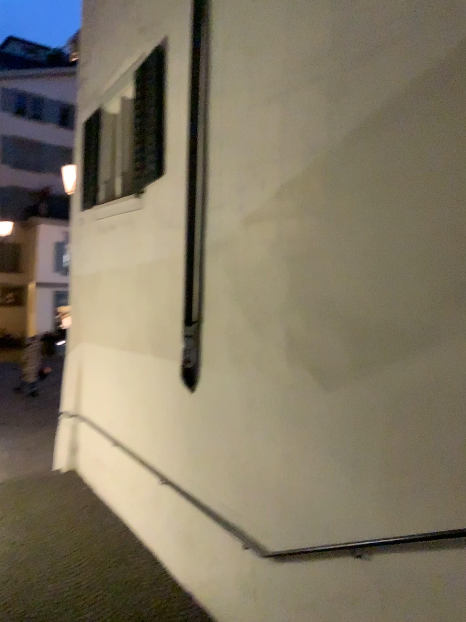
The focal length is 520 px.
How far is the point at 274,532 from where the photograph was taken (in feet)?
11.6

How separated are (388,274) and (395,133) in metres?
0.72

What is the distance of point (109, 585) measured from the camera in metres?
4.53

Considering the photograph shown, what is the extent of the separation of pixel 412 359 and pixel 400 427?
0.36 meters

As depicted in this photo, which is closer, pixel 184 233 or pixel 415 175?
pixel 415 175

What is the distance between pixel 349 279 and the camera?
2959mm

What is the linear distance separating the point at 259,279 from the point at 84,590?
3.10 meters

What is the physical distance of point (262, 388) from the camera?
371 centimetres

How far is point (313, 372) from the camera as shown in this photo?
3.22m

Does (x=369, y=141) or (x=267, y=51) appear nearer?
(x=369, y=141)

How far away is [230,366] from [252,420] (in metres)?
0.49

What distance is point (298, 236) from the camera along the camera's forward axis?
133 inches

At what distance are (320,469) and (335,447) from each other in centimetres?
21

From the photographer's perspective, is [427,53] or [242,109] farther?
[242,109]

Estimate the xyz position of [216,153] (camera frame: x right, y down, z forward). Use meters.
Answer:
(-0.13, -1.27, 4.36)

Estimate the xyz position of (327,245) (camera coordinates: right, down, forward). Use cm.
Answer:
(58, -35, 312)

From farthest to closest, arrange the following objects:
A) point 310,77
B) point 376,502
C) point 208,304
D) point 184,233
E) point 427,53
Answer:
point 184,233, point 208,304, point 310,77, point 376,502, point 427,53

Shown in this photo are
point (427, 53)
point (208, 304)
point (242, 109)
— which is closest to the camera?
point (427, 53)

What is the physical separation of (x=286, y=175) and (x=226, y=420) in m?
1.97

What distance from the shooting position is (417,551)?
249 cm

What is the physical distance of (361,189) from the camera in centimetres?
285

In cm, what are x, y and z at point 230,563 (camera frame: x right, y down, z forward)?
(-1, 202, 403)

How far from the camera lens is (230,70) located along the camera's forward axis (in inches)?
163
